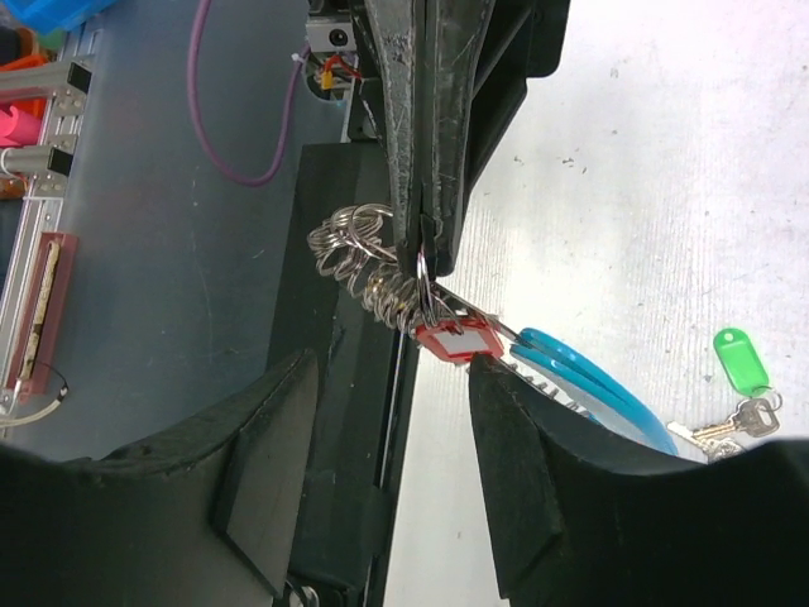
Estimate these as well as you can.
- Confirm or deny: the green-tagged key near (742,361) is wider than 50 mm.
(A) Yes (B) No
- (B) No
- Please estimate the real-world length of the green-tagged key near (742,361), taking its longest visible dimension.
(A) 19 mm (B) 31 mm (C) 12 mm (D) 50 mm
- (D) 50 mm
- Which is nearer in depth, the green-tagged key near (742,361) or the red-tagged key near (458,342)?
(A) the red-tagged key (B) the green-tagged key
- (A) the red-tagged key
